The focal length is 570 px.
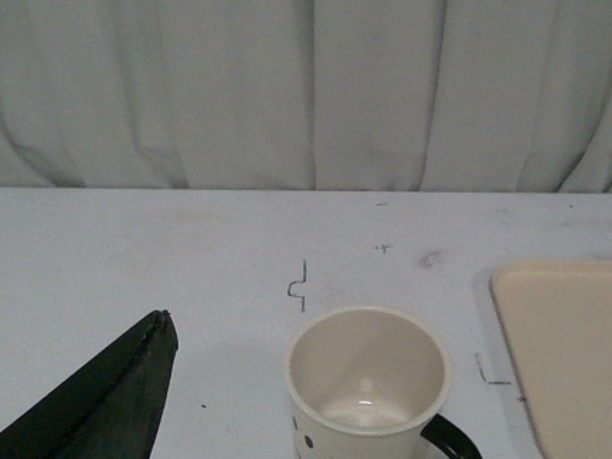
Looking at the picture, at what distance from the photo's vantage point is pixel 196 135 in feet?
1.923

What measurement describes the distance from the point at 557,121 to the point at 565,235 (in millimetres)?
118

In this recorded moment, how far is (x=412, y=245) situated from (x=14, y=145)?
1.433ft

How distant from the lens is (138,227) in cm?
59.3

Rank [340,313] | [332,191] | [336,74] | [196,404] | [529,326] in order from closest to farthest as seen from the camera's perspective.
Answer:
1. [340,313]
2. [196,404]
3. [529,326]
4. [336,74]
5. [332,191]

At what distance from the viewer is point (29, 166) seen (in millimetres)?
640

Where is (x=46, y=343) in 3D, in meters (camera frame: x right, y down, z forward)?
(-0.203, 0.089, 0.461)

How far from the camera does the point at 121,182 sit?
2.105ft

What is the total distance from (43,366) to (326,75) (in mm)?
339

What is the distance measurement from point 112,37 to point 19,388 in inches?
12.11

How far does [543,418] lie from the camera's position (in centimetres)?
37.8

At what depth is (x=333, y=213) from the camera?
23.68 inches

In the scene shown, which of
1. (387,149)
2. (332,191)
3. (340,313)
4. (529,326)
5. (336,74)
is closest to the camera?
(340,313)

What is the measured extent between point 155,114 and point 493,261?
0.365m

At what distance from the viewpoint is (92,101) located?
56.2cm

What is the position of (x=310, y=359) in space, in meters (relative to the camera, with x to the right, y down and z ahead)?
(0.003, 0.079, 0.353)

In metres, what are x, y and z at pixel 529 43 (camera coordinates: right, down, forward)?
(0.204, -0.170, 0.494)

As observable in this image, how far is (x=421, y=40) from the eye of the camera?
0.499 meters

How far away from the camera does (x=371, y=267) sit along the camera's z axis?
1.726ft

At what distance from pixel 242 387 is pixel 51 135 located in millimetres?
363

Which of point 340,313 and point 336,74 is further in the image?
point 336,74

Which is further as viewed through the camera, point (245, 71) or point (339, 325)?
point (245, 71)

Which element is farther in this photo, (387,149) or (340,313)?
(387,149)
